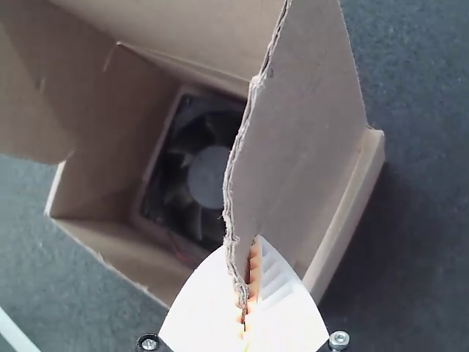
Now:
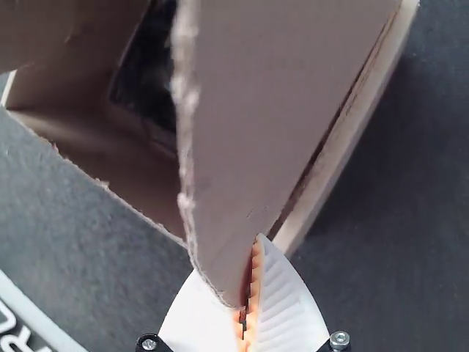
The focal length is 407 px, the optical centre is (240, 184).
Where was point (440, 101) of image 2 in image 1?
[417, 210]
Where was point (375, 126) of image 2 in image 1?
[362, 237]
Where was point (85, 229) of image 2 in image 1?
[116, 317]
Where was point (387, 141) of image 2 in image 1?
[371, 249]
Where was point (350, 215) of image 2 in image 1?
[341, 309]
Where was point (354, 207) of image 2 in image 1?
[344, 303]
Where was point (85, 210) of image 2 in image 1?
[117, 302]
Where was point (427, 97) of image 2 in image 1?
[407, 208]
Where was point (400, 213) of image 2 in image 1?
[382, 305]
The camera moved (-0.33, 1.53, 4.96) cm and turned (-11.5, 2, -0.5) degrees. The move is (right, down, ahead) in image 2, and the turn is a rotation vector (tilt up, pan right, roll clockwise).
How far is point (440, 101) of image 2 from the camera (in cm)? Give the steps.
Same point in image 1: (417, 210)
Lens distortion: too large to triangulate
Depth by eye ≈ 19.5 cm
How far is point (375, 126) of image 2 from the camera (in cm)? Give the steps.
Same point in image 1: (362, 237)
Lens distortion: too large to triangulate
Depth by eye ≈ 20.9 cm
